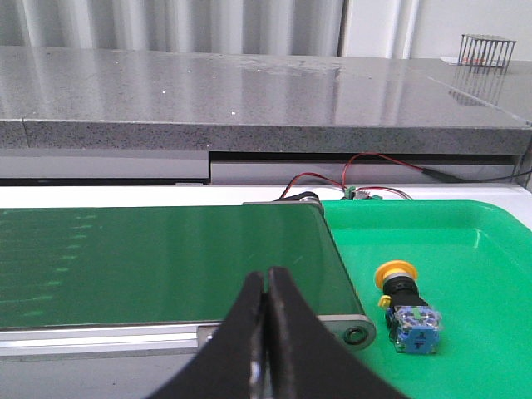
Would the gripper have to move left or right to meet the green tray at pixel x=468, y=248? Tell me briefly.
Right, no doubt.

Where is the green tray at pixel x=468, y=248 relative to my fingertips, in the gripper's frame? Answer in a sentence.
You'd move 22.0 centimeters to the right, 14.9 centimeters down and 30.6 centimeters forward.

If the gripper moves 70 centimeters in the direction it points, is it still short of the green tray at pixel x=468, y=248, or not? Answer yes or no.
no

